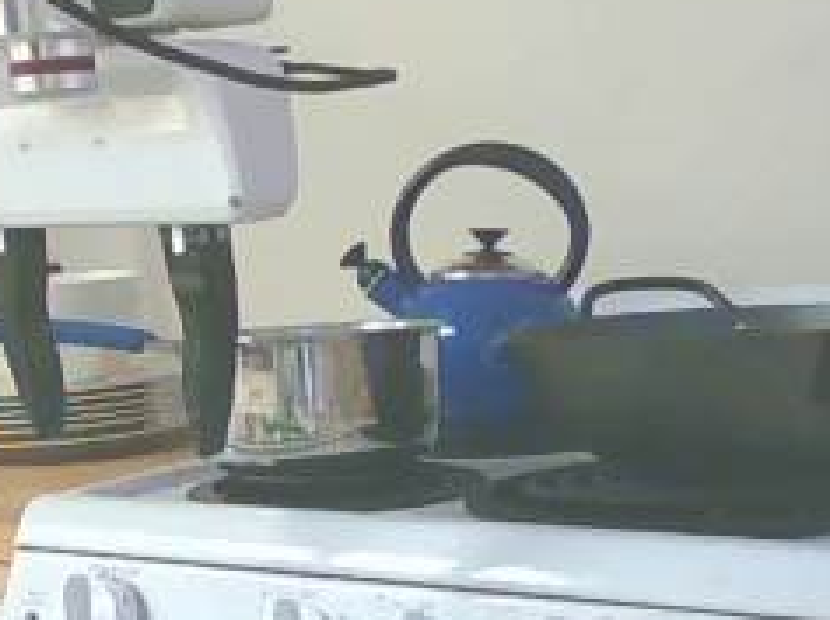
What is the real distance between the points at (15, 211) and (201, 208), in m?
0.108
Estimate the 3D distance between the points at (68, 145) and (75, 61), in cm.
3.8
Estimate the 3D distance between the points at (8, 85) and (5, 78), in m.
0.003
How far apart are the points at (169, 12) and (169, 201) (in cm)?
7.7
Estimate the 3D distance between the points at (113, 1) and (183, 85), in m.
0.041
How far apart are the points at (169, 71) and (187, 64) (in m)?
0.015
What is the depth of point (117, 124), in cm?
57.4
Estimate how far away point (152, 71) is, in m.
0.556
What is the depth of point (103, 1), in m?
0.543
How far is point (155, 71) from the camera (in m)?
0.555
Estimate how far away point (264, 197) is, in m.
0.555
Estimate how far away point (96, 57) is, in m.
0.559
